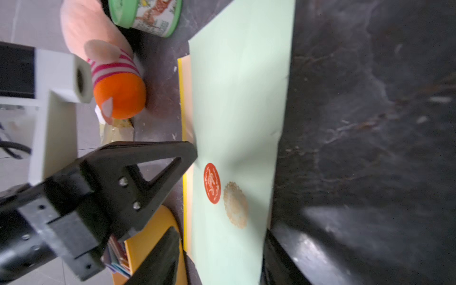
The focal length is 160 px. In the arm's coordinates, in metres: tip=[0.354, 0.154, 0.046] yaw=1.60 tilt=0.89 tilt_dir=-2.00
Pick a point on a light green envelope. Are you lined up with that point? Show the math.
Light green envelope: at (241, 48)
Spot straight below the gripper: (256, 212)
Error right in the picture ~ -0.007 m
Error up in the picture ~ 0.107 m
Picture right, in the arm's axes = (cos(yaw), sin(yaw)) = (cos(1.60), sin(1.60)) = (-0.029, 1.000)
Picture up, in the arm's axes = (-sin(yaw), cos(yaw)) = (-1.000, -0.029)
Move = error right * picture right + error up * picture up = -0.007 * (-0.029, 1.000) + 0.107 * (-1.000, -0.029) = (-0.107, -0.010) m
Goal = tip + move = (0.354, 0.154) + (-0.107, -0.010) = (0.247, 0.144) m
Length of the move = sqrt((-0.107)**2 + (-0.010)**2) = 0.107 m
Lined up (within 0.02 m)? 0.107 >= 0.02, so no
